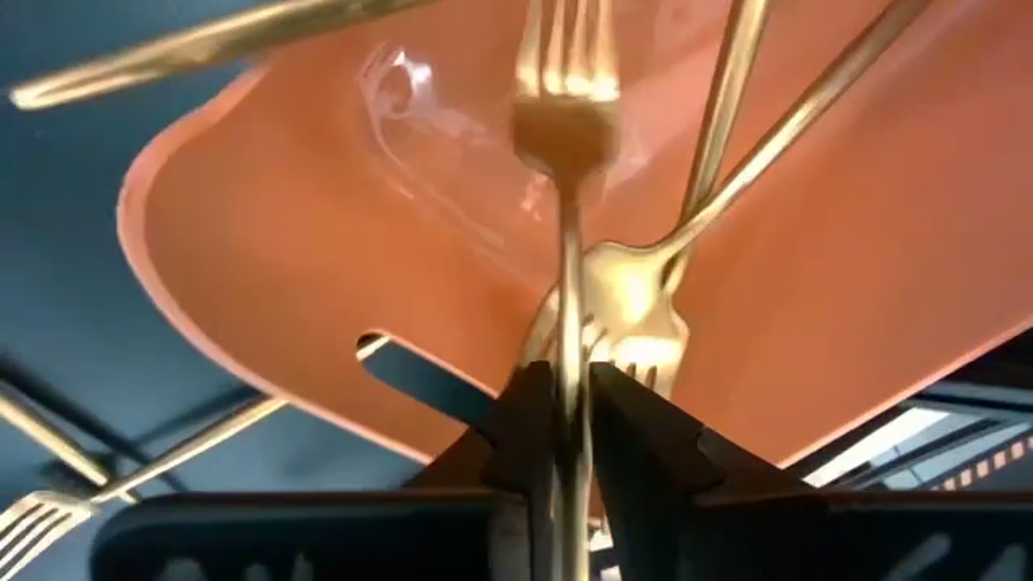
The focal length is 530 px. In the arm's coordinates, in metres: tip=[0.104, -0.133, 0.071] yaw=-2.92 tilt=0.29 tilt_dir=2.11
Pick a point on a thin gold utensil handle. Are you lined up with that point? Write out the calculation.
Thin gold utensil handle: pixel (20, 413)
Where the gripper would land: (531, 221)
Gap right in the picture ≈ -0.192 m
Gap up in the picture ≈ -0.069 m
Picture right, in the arm's axes = (cos(yaw), sin(yaw)) = (cos(-2.92), sin(-2.92)) = (-0.976, -0.220)
Picture up, in the arm's axes = (-sin(yaw), cos(yaw)) = (0.220, -0.976)
Move = gap right × picture right + gap up × picture up = -0.192 × (-0.976, -0.220) + (-0.069) × (0.220, -0.976) = (0.172, 0.110) m
New position = tip + move = (0.104, -0.133) + (0.172, 0.110) = (0.276, -0.023) m
Length of the move = √(0.172² + 0.110²) = 0.204 m
Lined up (within 0.02 m)? 0.204 ≥ 0.02, so no
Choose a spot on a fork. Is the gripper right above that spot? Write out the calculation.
Fork: pixel (44, 514)
Where the gripper would land: (531, 221)
Gap right in the picture ≈ -0.216 m
Gap up in the picture ≈ -0.133 m
Picture right, in the arm's axes = (cos(yaw), sin(yaw)) = (cos(-2.92), sin(-2.92)) = (-0.976, -0.220)
Picture up, in the arm's axes = (-sin(yaw), cos(yaw)) = (0.220, -0.976)
Move = gap right × picture right + gap up × picture up = -0.216 × (-0.976, -0.220) + (-0.133) × (0.220, -0.976) = (0.182, 0.177) m
New position = tip + move = (0.104, -0.133) + (0.182, 0.177) = (0.286, 0.044) m
Length of the move = √(0.182² + 0.177²) = 0.254 m
Lined up (within 0.02 m)? 0.254 ≥ 0.02, so no
